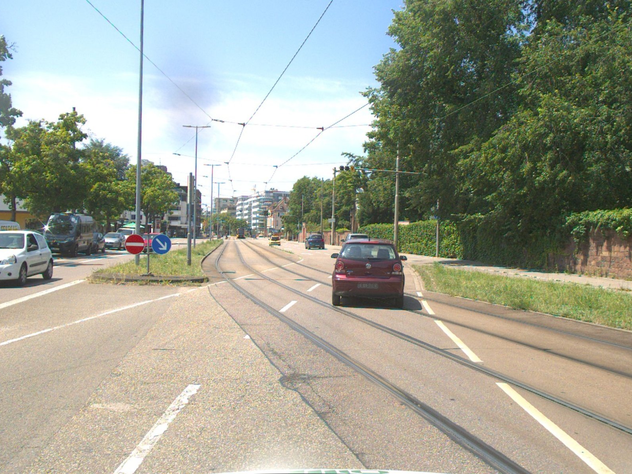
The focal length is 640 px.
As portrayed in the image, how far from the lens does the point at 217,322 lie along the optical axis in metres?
10.9

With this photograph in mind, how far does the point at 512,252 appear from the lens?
32.6 m

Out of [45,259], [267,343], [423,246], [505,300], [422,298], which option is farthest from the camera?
[423,246]

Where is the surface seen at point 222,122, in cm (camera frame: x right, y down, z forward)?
(-349, -409, 2386)

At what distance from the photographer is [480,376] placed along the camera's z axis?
7045 mm

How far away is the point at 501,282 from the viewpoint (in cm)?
1924

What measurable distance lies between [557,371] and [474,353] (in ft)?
4.17

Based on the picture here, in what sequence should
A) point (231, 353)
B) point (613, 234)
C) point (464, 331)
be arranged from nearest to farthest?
point (231, 353) → point (464, 331) → point (613, 234)

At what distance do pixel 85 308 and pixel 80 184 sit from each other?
36586mm

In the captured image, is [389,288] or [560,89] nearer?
[389,288]

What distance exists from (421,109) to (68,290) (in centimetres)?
2327

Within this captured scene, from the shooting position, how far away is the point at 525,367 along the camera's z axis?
763cm

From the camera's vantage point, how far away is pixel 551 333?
1055 centimetres

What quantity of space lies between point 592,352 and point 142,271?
14396 mm

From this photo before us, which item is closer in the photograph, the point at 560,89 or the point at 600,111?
the point at 600,111

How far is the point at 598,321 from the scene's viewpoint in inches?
458

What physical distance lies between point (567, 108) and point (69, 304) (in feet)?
73.7

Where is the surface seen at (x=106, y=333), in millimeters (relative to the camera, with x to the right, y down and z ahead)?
(-3067, 1354, 9302)

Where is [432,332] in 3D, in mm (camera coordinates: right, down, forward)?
(1859, 1455, 10196)

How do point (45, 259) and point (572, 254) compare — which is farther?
point (572, 254)

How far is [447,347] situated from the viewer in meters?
8.97

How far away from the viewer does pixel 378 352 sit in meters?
8.31

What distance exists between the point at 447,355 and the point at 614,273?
60.6 feet
